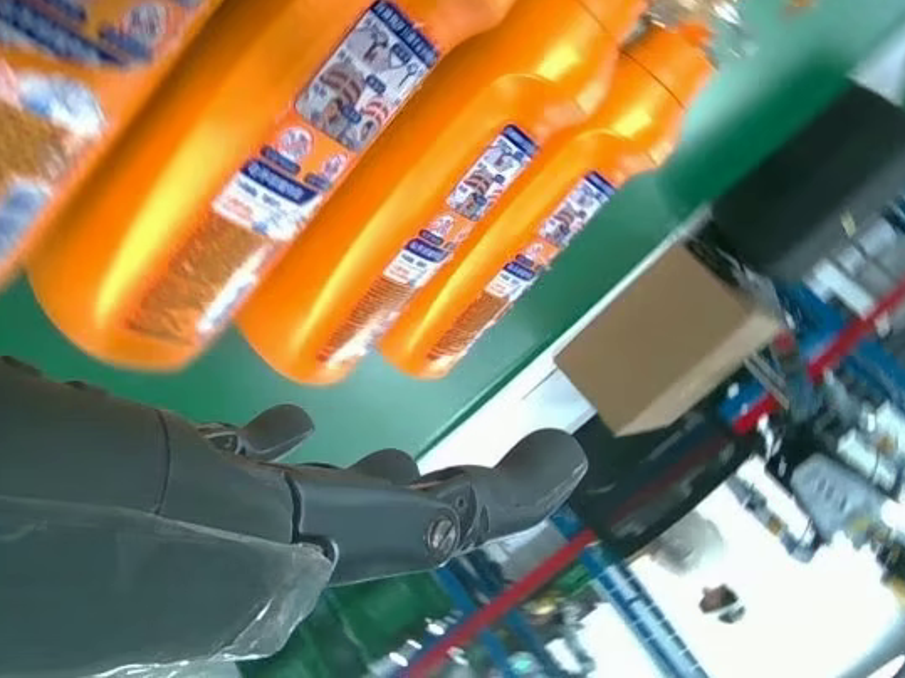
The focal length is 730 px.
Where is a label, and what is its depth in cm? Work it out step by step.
Location: (368, 78)
Edge pixels: (247, 228), (412, 23)
Size in pixels = sqrt((412 - 247)^2 + (228 - 23)^2) = 263 px
True size: about 10.5 cm
Distance = focal length * true size / size in pixels = 730 * 10.5 / 263 = 29.1 cm
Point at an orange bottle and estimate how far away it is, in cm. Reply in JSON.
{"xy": [617, 145], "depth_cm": 43.2}
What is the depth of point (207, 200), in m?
0.28
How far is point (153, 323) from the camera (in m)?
0.30
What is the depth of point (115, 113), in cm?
22.1
